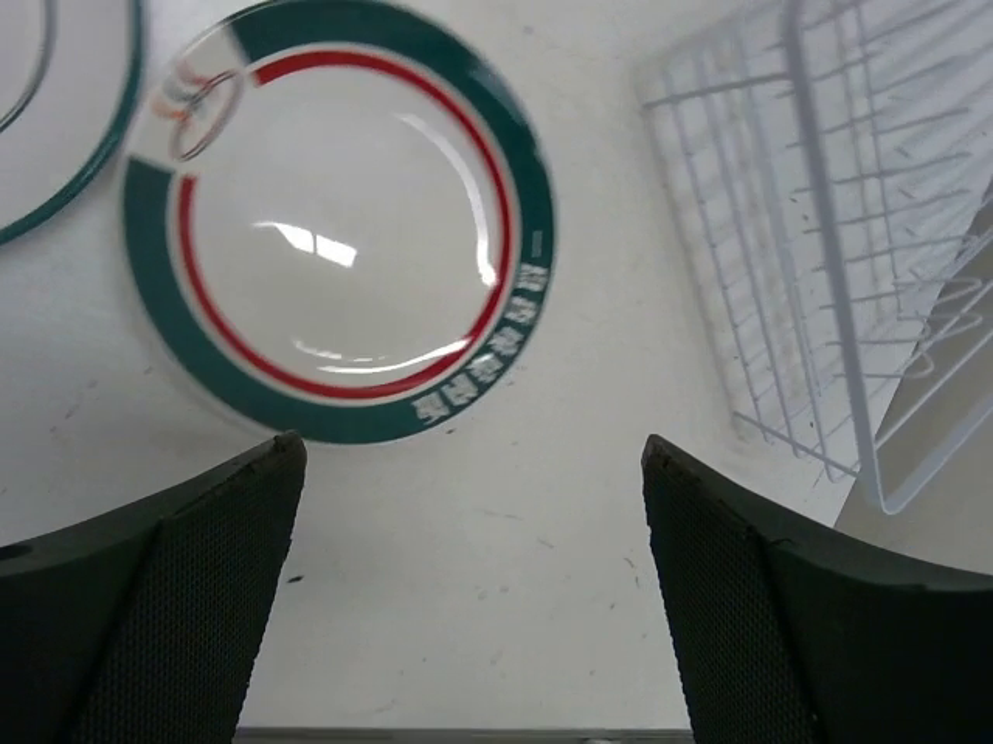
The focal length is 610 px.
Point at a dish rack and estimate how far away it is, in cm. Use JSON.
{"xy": [815, 303], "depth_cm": 46.7}
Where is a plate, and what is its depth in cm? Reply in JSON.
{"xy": [339, 223], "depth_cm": 29.5}
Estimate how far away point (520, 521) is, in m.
0.393
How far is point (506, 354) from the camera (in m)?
0.328
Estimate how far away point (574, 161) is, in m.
0.344
